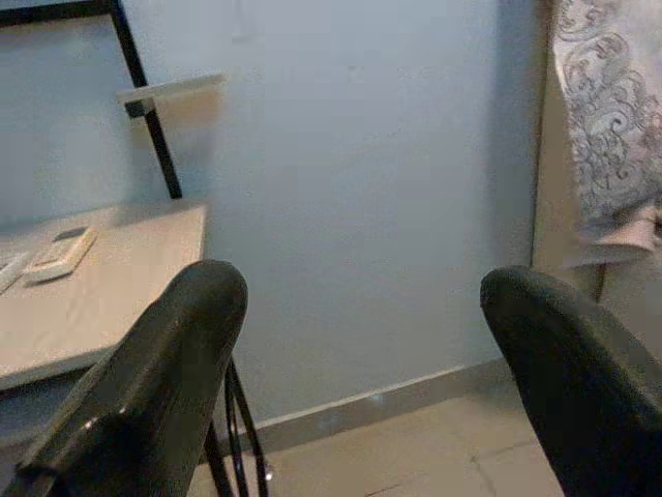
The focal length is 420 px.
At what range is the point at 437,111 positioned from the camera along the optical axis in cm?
79.4

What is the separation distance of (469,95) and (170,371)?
2.769 ft

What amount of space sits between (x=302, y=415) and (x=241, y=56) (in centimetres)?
77.2

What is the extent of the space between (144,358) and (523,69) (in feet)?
2.98

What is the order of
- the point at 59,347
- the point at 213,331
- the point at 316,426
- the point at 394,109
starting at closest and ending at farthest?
the point at 213,331, the point at 59,347, the point at 394,109, the point at 316,426

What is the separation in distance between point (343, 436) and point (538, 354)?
3.528 ft

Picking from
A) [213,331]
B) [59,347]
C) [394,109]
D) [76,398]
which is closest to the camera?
[76,398]

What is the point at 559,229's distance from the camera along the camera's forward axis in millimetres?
833

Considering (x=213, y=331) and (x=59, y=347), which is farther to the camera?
(x=59, y=347)

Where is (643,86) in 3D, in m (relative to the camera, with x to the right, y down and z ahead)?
(0.491, -0.261, 0.670)

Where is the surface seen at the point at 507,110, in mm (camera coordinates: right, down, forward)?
(338, -275, 826)

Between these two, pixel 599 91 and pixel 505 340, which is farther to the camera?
pixel 599 91

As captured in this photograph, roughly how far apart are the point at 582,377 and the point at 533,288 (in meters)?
0.02

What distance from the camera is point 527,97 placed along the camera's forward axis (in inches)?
32.49

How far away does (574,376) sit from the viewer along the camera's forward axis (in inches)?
2.71

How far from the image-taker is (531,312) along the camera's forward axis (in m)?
0.08

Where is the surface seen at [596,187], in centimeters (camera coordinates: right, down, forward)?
(43.4, -10.4, 70.0)

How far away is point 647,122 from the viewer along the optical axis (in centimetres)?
67.9

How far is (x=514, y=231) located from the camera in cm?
94.1

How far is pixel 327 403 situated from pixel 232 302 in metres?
0.97

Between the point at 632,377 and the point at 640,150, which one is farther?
the point at 640,150

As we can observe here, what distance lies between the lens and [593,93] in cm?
65.9

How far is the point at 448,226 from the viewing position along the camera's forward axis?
0.89 metres
